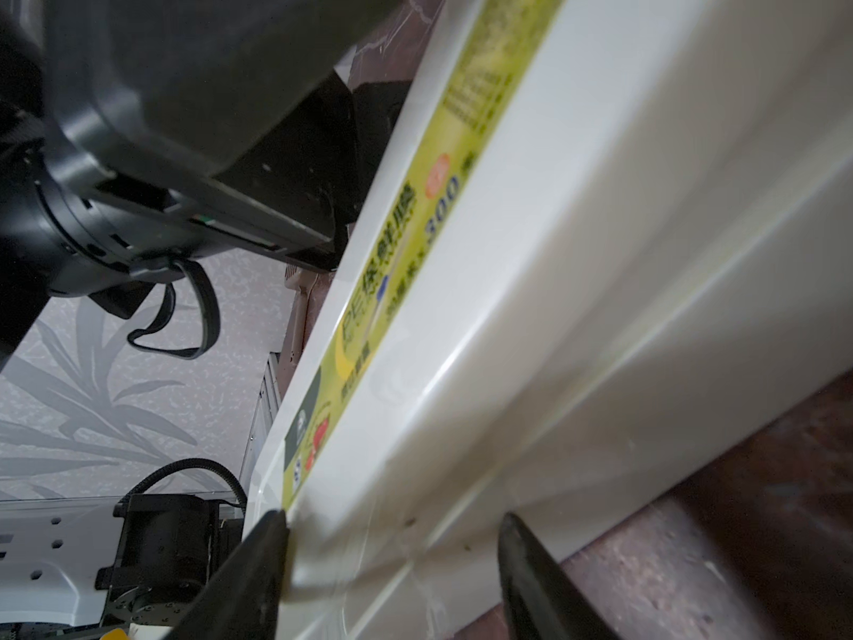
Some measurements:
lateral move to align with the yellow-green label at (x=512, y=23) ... right 0.7 inches
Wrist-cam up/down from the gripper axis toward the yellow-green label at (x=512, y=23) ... up
